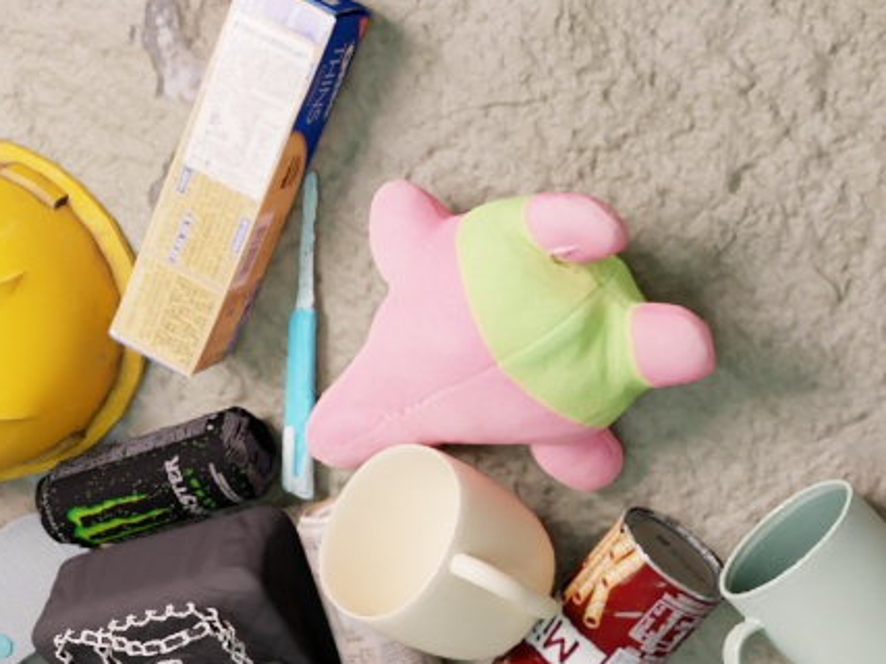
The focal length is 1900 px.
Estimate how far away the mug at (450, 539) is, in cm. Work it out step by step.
Edges: (314, 560), (557, 562)
True size parallel to the image plane ≈ 12.4 cm
Apparent size = sqrt((557 - 314)^2 + (562 - 560)^2) = 243 px
Depth = focal length * true size / apparent size = 1900 * 12.4 / 243 = 97.0 cm
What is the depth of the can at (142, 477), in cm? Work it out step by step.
Edges: (39, 518), (277, 443)
True size parallel to the image plane ≈ 14.0 cm
Apparent size = sqrt((277 - 39)^2 + (518 - 443)^2) = 250 px
Depth = focal length * true size / apparent size = 1900 * 14.0 / 250 = 106.4 cm
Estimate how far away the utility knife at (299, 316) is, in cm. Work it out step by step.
Edges: (305, 175), (297, 499)
True size parallel to the image plane ≈ 17.4 cm
Apparent size = sqrt((305 - 297)^2 + (499 - 175)^2) = 324 px
Depth = focal length * true size / apparent size = 1900 * 17.4 / 324 = 102.0 cm
